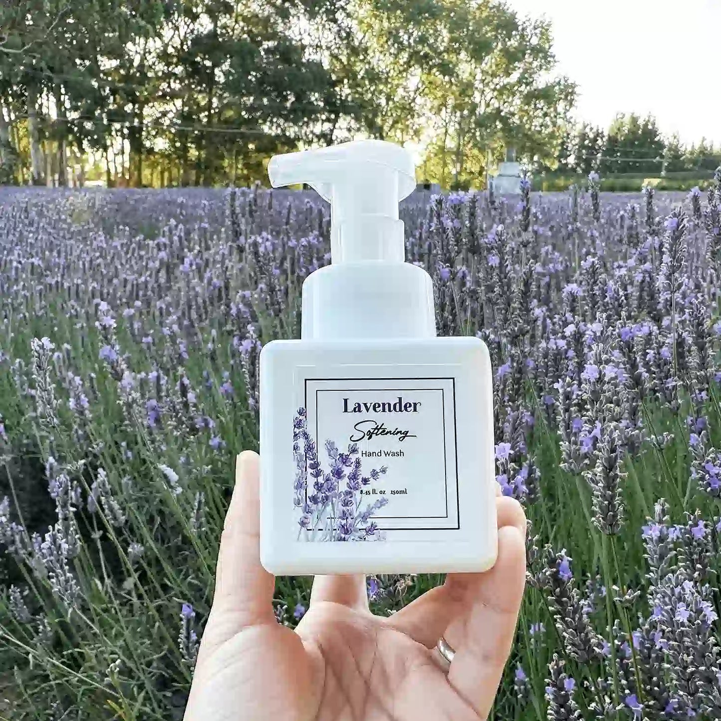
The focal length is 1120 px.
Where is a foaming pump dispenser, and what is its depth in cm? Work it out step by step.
Pixel: (372, 399)
Edges: (350, 143), (386, 573)
Span in pixels = √((386 − 350)² + (573 − 143)²) = 432 px
Real span ≈ 13.1 cm
Depth = focal length × real span / span in pixels = 1120 × 13.1 / 432 = 34.0 cm
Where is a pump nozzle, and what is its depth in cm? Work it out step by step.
Pixel: (356, 194)
Edges: (307, 150), (403, 241)
Span in pixels = √((403 − 307)² + (241 − 150)²) = 132 px
Real span ≈ 4.3 cm
Depth = focal length × real span / span in pixels = 1120 × 4.3 / 132 = 36.5 cm
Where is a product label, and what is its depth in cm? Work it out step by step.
Pixel: (375, 456)
Edges: (298, 521), (454, 388)
Span in pixels = √((454 − 298)² + (521 − 388)²) = 205 px
Real span ≈ 6.2 cm
Depth = focal length × real span / span in pixels = 1120 × 6.2 / 205 = 33.9 cm
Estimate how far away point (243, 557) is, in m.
0.35
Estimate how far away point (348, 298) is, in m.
0.36
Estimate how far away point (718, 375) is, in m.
0.52
